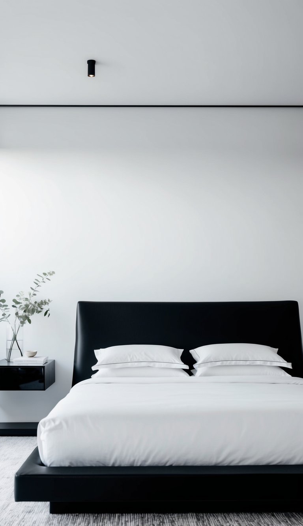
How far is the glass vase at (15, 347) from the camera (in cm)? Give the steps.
Edges: (11, 326), (11, 360)
Real size ≈ 29.0 cm
Size in the image = 360 − 326 = 34 px
Focal length ≈ 430 px
Distance = focal length × real size / size in the image = 430 × 29.0 / 34 = 366.8 cm
